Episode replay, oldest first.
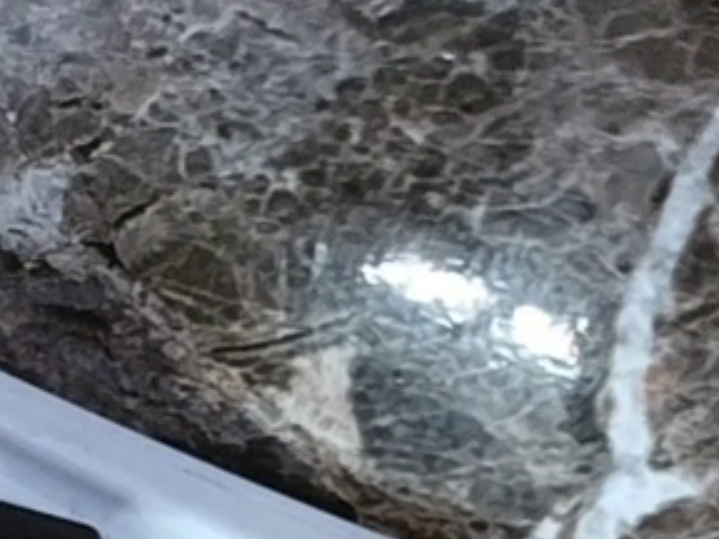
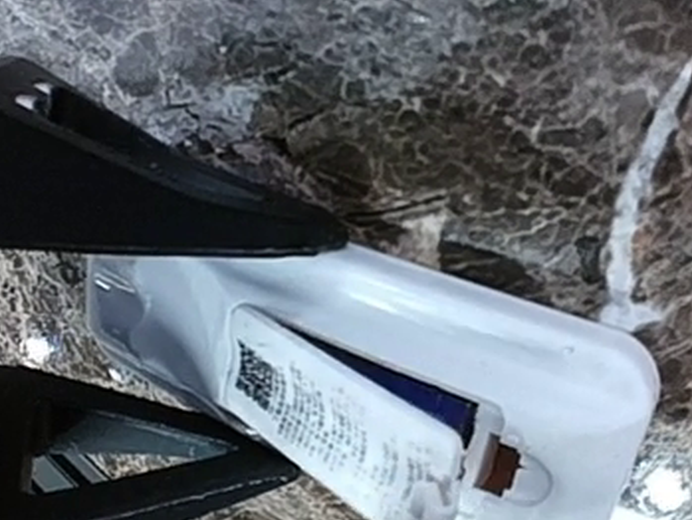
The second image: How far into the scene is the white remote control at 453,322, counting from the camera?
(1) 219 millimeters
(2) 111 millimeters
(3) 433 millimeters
2
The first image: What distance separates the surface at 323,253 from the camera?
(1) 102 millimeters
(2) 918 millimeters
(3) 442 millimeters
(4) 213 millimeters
1
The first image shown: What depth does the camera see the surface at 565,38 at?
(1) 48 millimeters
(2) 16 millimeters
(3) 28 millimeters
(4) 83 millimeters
4
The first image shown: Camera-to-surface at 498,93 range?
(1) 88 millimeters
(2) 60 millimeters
1
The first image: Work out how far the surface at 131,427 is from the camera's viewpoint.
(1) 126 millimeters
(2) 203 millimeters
1
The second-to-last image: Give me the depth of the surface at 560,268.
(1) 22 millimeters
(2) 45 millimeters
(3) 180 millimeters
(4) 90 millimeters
4
